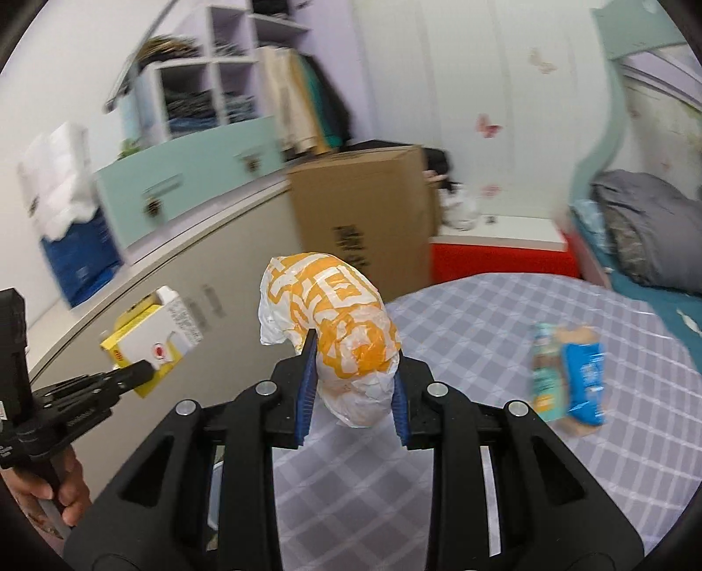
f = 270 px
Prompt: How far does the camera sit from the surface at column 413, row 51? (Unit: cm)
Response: 104.3 centimetres.

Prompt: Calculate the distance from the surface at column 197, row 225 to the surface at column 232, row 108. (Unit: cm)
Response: 50.5 centimetres.

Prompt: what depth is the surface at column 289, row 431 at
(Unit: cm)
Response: 6.3 centimetres.

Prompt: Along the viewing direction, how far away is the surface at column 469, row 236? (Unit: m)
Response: 1.182 metres.

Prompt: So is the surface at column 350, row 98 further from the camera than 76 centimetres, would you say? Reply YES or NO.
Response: YES.

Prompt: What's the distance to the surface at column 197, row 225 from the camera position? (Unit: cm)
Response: 75.5 centimetres.

